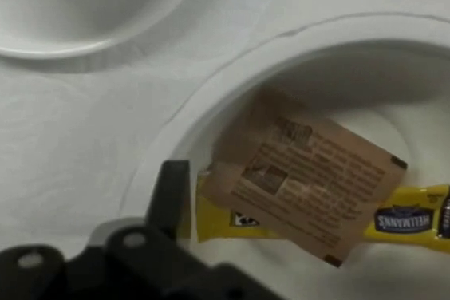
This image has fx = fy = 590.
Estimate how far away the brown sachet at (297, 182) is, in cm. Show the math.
Physical size: about 6.6 cm
Edges: (218, 139), (371, 223)
Size in the image = sqrt((371 - 218)^2 + (223 - 139)^2) = 175 px
Depth = focal length * physical size / size in the image = 590 * 6.6 / 175 = 22.3 cm
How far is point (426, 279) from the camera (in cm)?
23.8
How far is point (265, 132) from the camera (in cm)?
21.4
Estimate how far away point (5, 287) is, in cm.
10.0
